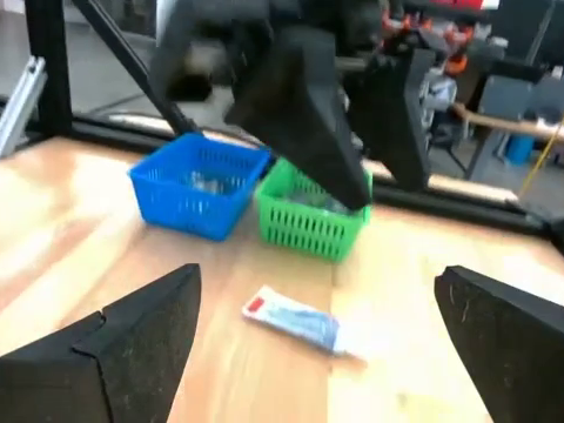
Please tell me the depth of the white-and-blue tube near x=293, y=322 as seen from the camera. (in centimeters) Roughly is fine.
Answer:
29 centimeters
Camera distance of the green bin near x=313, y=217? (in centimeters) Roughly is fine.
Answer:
37 centimeters
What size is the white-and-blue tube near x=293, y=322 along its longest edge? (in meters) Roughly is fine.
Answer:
0.10 meters
